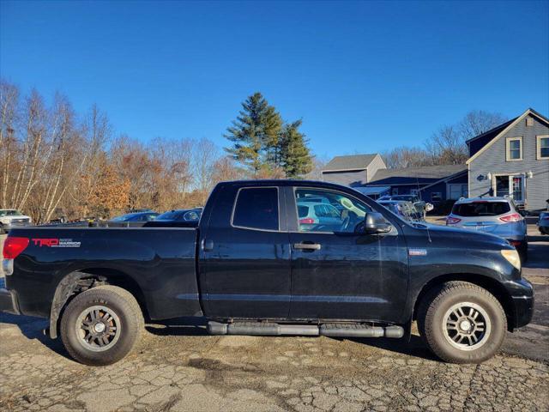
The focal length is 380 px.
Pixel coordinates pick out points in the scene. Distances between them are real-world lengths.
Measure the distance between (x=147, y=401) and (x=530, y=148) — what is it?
30.9m

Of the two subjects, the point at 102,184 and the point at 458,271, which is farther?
the point at 102,184

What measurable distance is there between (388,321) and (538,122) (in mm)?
29285

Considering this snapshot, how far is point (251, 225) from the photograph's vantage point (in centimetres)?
397

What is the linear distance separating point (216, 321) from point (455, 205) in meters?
8.11

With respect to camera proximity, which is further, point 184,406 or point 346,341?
point 346,341

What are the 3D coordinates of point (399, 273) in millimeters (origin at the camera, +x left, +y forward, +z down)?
(-1250, 3764, 674)

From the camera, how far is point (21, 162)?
29.3 m

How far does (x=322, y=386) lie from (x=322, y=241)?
4.42 feet

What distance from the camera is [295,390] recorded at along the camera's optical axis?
3.38 metres

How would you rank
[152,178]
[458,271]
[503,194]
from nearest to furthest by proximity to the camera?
[458,271], [503,194], [152,178]

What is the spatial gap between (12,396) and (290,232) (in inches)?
116

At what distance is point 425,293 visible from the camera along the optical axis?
3938mm

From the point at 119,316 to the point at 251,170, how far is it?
40.5 meters

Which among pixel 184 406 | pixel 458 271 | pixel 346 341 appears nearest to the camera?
pixel 184 406

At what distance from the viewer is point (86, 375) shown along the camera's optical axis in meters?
3.77

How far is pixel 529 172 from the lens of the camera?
26.5 meters

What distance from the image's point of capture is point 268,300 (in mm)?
3871

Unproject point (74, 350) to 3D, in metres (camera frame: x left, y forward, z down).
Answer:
(2.11, 3.96, 1.52)

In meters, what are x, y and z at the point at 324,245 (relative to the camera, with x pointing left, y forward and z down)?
(-0.51, 3.80, 0.40)

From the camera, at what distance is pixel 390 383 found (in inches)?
137

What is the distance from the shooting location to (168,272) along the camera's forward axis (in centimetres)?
393

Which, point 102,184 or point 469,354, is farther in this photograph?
point 102,184
